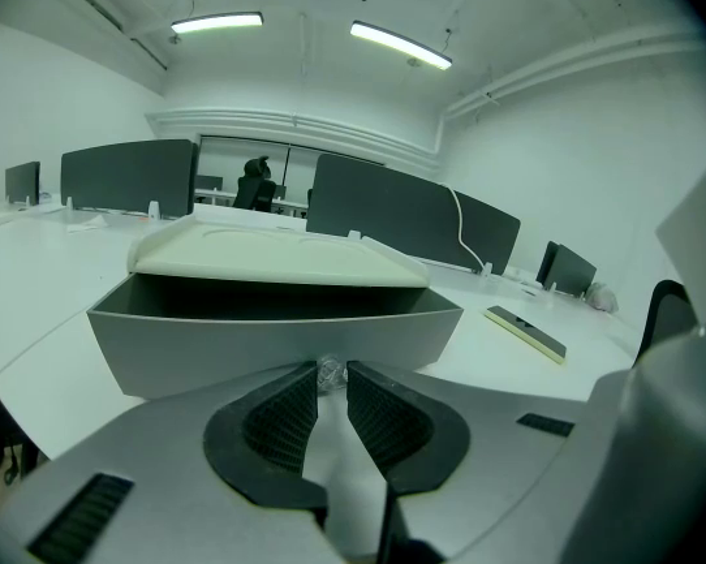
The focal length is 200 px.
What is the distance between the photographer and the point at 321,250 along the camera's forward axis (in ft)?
0.555

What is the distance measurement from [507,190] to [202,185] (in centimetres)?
481.1

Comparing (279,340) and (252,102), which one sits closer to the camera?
(279,340)

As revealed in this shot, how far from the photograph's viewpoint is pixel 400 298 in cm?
19.6

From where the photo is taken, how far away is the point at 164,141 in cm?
34.3

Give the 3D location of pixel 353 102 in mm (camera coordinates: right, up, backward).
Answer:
(82, 2955, -2523)

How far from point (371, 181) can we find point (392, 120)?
10.955 ft

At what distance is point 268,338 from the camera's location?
0.098 m

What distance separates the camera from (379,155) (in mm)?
3129

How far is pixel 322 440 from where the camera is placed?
0.100 m

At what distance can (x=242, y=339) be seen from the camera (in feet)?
0.305

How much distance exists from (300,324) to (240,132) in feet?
13.659

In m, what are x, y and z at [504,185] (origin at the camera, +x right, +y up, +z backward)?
(1.971, 1.187, -2.050)

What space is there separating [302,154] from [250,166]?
2396 mm

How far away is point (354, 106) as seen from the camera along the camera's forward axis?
255.3 cm

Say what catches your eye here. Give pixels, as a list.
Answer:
- drawer (278, 298)

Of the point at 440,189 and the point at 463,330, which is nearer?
the point at 463,330

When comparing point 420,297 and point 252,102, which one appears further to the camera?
point 252,102
